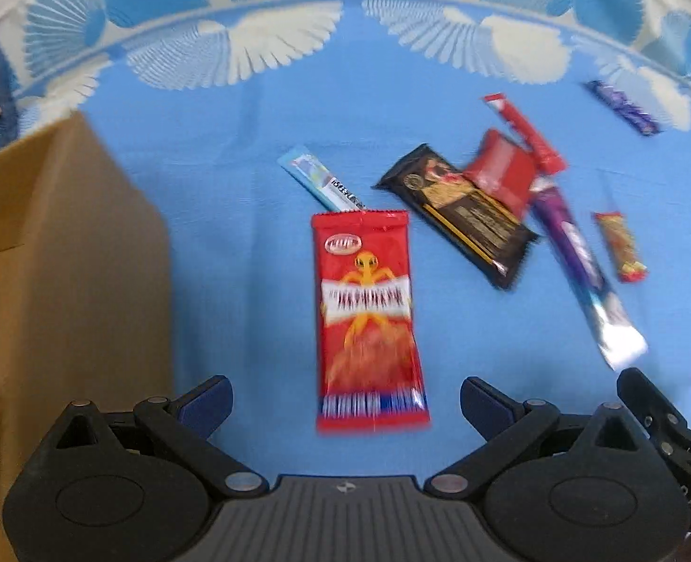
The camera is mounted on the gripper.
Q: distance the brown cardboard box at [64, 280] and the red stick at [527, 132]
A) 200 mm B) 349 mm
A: B)
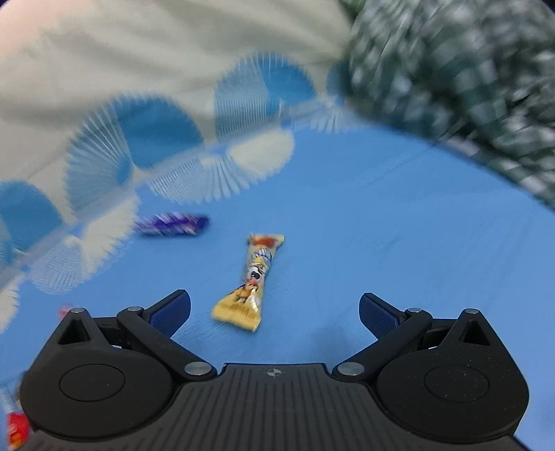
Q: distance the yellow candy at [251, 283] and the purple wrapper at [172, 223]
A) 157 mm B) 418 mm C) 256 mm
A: A)
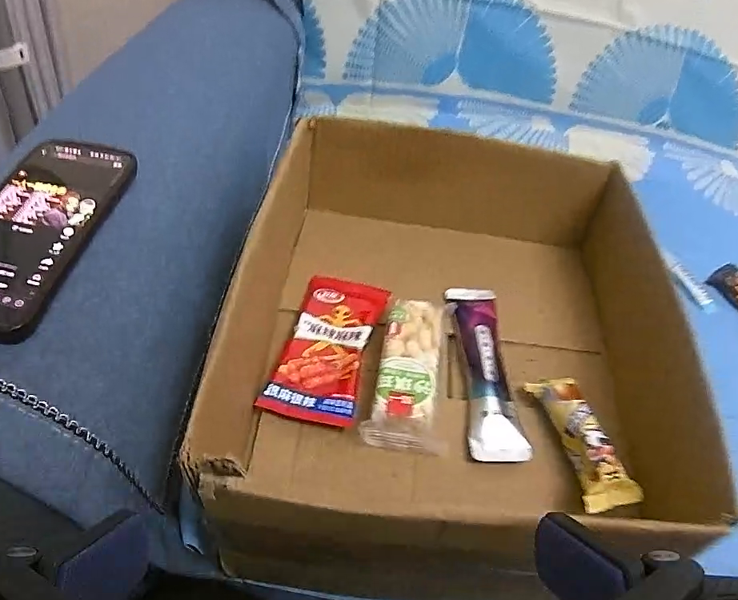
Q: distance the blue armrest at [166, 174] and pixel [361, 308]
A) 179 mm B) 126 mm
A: A)
